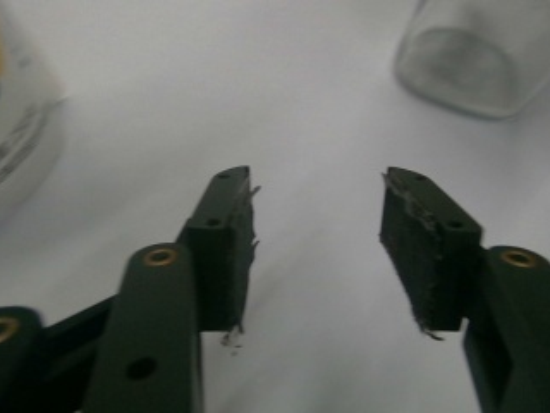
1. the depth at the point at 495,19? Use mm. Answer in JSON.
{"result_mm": 152}
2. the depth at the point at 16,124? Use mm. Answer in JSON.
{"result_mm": 134}
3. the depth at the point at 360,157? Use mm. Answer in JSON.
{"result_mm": 174}
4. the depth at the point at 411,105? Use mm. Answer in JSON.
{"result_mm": 194}
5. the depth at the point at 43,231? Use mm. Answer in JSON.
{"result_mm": 146}
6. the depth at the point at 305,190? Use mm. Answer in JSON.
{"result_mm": 163}
